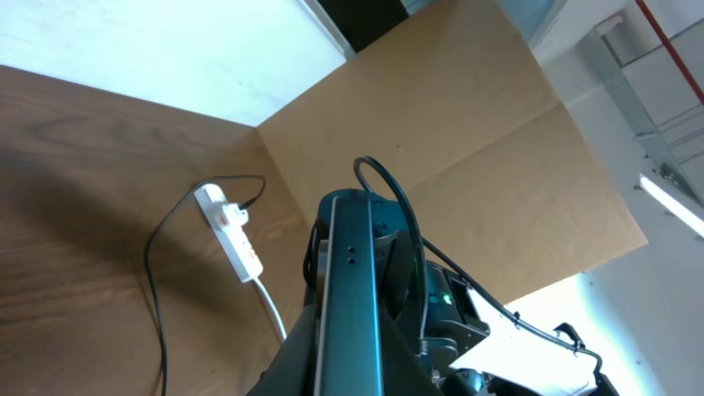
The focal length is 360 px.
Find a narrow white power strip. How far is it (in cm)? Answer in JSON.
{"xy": [226, 216], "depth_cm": 66.4}
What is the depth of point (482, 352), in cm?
29.6
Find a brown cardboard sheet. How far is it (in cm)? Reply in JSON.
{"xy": [441, 103], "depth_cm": 94.2}
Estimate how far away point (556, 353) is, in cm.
34.4
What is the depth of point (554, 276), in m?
0.907
